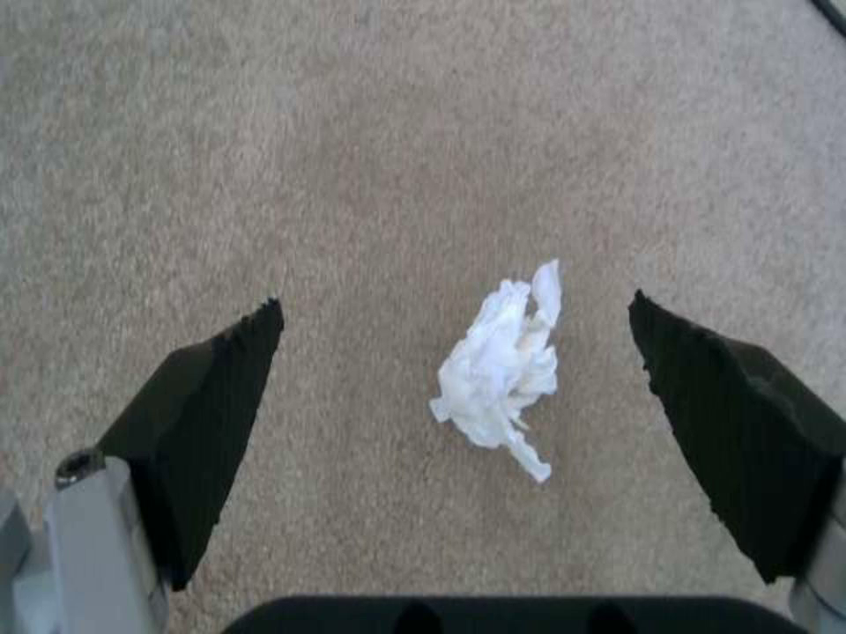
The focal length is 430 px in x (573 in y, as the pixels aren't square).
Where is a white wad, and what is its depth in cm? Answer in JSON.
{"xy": [498, 371], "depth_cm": 18.9}
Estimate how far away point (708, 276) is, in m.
0.262
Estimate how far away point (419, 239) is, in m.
0.247
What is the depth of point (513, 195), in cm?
26.2
